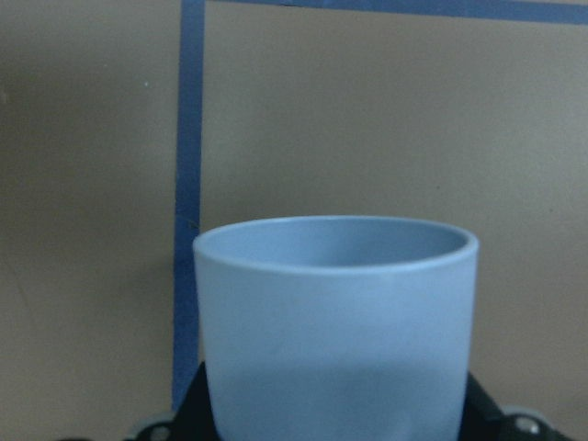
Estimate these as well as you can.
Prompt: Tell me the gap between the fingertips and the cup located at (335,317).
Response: 75 mm

